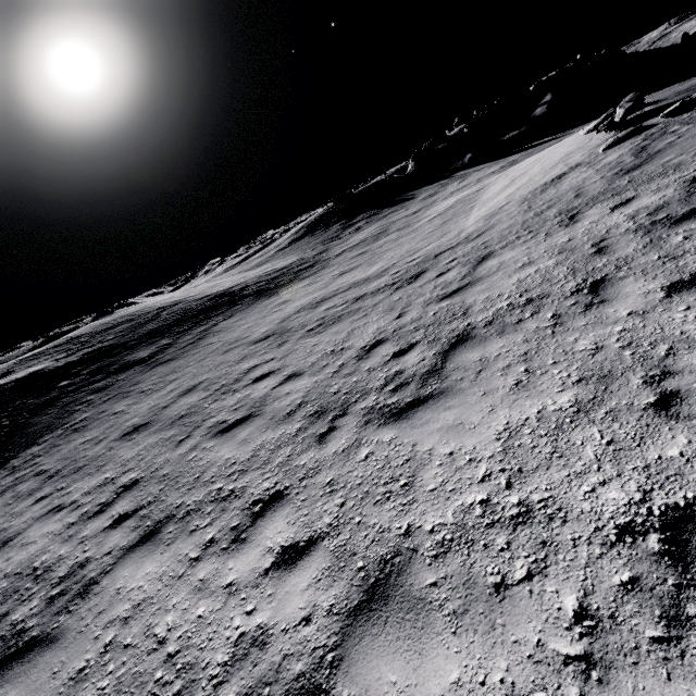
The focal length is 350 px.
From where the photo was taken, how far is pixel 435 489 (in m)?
3.59

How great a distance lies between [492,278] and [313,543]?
6.43 m

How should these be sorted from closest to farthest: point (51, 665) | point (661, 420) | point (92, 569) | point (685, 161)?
point (661, 420) → point (51, 665) → point (92, 569) → point (685, 161)

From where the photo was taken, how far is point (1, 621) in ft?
16.6

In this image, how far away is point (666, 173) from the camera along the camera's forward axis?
770 cm

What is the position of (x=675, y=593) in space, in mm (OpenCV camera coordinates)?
(1967, 1471, 2088)

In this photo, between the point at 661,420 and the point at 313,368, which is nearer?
the point at 661,420

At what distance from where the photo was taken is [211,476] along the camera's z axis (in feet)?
19.6

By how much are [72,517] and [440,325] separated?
27.0 ft

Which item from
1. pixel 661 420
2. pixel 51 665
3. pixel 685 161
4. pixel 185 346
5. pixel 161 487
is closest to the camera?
pixel 661 420

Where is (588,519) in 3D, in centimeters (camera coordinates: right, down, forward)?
(184, 131, 266)

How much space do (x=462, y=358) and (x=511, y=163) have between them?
72.9 feet

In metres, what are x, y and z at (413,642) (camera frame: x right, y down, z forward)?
(0.47, 2.12, 2.51)

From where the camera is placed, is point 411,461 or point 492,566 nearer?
point 492,566

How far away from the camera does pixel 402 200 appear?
100ft

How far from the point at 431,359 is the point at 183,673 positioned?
16.1ft

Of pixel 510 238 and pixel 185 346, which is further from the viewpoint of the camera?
pixel 185 346

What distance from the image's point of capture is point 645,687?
1.83 m

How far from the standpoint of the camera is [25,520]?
7.66 m

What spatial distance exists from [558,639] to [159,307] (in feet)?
96.2

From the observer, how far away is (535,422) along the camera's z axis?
3738 mm

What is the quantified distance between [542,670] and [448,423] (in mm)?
2514

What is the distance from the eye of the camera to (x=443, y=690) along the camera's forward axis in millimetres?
2205
